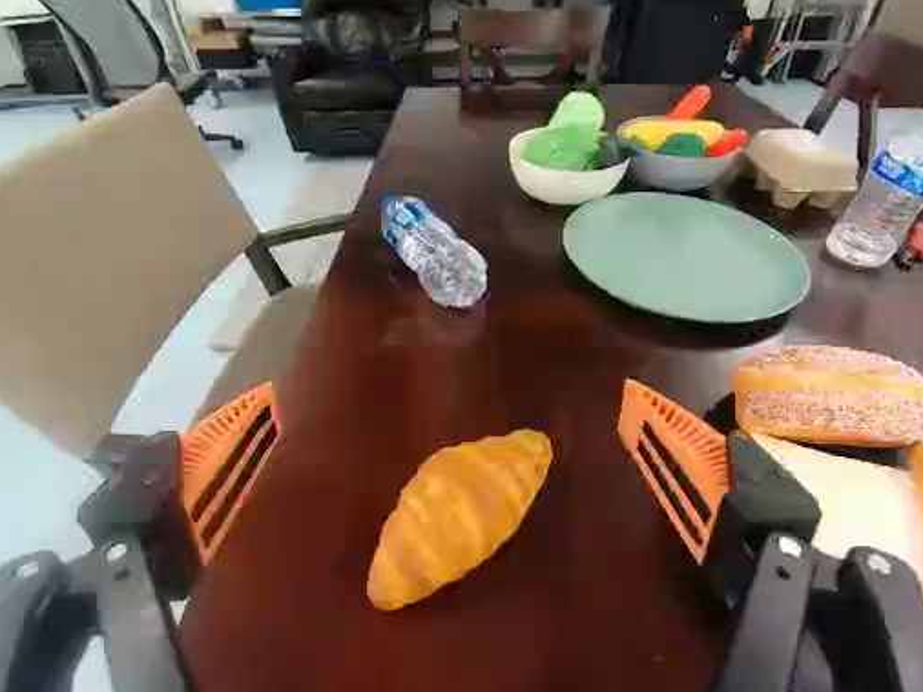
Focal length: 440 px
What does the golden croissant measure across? 0.062 m
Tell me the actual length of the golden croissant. 0.140 m
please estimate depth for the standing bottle 0.415 m
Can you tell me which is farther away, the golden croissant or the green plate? The green plate
